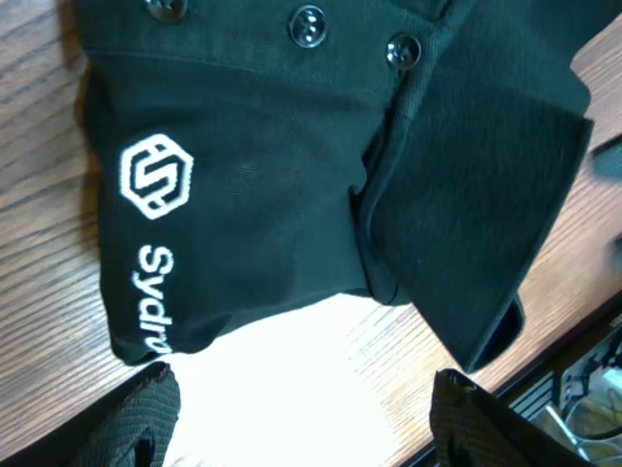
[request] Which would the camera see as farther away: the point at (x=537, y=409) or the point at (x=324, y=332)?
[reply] point at (x=537, y=409)
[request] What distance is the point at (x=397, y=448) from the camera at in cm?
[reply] 37
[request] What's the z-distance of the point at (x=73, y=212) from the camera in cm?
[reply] 17
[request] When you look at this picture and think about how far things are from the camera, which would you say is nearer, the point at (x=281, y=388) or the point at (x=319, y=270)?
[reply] point at (x=319, y=270)
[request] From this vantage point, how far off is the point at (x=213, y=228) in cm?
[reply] 14
